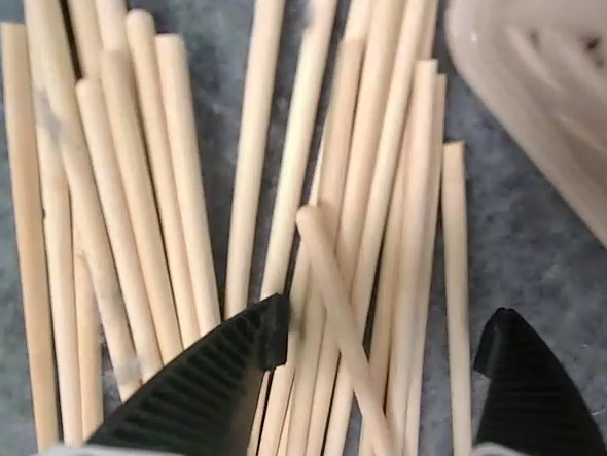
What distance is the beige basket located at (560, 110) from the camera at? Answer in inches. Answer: 3.9
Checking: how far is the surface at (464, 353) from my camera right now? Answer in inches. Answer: 5.0
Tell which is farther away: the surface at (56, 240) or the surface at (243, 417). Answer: surface at (56, 240)
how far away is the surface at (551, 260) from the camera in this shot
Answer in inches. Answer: 4.5
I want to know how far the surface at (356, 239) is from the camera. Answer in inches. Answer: 4.5
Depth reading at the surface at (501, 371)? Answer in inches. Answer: 3.8
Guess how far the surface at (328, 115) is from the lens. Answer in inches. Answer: 4.1
